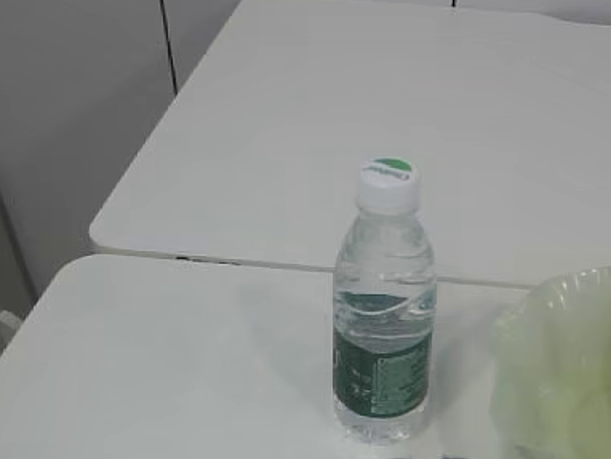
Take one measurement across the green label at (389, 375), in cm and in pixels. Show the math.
Actual size ≈ 5.4 cm
Opposite edges: (333, 373), (428, 378)
Apparent size = sqrt((428 - 333)^2 + (378 - 373)^2) = 95 px
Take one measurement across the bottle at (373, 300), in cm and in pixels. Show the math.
Actual size ≈ 5.3 cm
Opposite edges: (335, 300), (434, 300)
Apparent size = 434 - 335 = 99 px
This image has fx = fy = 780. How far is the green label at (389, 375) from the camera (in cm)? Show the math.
Depth = focal length * actual size / apparent size = 780 * 5.4 / 95 = 44.3 cm
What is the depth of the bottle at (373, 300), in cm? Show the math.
Depth = focal length * actual size / apparent size = 780 * 5.3 / 99 = 41.8 cm
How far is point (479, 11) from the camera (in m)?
1.057
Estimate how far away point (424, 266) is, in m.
0.411
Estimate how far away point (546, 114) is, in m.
0.842
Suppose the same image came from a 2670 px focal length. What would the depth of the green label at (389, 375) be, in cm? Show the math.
Depth = focal length * actual size / apparent size = 2670 * 5.4 / 95 = 151.8 cm
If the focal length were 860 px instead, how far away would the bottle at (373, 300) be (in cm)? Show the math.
Depth = focal length * actual size / apparent size = 860 * 5.3 / 99 = 46.0 cm
